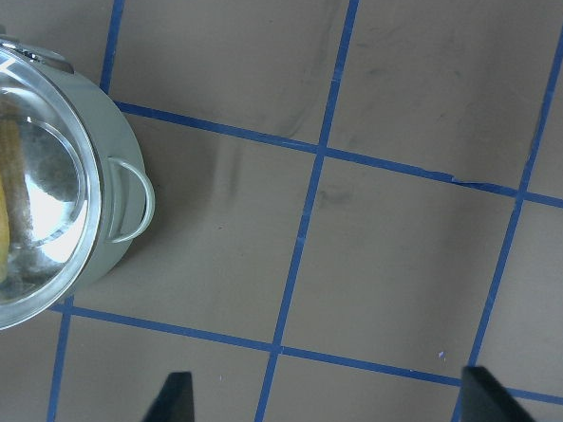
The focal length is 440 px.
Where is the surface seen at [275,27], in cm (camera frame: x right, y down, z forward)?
(-0.6, -19.7, 46.9)

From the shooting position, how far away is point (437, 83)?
1.572ft

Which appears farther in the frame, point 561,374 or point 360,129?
point 561,374

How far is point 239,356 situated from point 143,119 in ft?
0.96

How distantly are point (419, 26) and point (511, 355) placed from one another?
0.40m

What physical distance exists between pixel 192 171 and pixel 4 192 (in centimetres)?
17.9

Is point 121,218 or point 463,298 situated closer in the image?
point 121,218

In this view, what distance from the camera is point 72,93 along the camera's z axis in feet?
1.19

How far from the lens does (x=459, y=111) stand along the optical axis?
48.3 centimetres

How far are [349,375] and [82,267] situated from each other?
33.1cm

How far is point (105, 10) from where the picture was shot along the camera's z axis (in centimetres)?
46.5

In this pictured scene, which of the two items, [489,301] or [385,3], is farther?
[489,301]

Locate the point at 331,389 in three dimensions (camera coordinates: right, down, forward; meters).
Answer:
(0.061, 0.215, 0.527)

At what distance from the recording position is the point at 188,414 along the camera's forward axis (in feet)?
0.46

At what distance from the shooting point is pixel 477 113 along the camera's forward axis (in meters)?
0.48

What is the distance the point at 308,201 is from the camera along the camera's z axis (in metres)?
0.50

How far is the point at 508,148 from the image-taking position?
0.49m

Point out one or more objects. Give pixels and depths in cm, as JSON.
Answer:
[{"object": "pot", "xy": [113, 210], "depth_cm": 37.3}]
